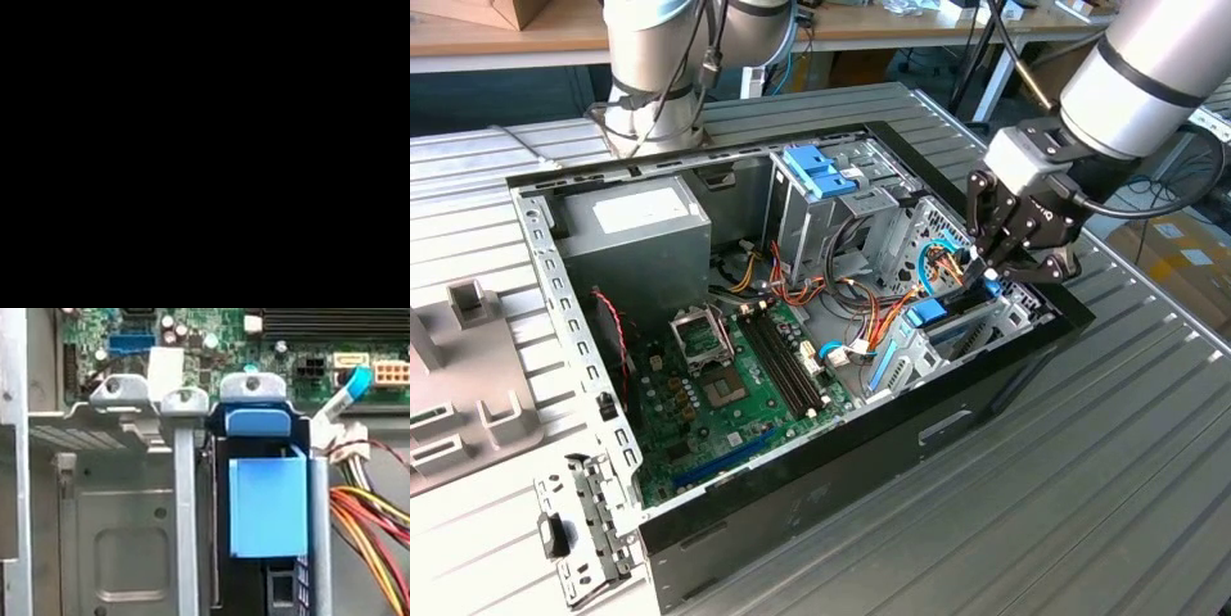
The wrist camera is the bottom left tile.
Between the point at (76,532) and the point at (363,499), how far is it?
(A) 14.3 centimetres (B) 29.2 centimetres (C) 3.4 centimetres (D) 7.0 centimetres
(A)
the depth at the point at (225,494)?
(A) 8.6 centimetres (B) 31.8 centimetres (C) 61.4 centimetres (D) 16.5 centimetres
(D)
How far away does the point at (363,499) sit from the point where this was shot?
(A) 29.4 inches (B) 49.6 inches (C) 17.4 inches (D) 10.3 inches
(D)
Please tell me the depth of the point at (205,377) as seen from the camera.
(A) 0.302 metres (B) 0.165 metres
(A)
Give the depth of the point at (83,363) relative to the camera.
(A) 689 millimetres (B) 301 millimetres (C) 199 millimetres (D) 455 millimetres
(B)
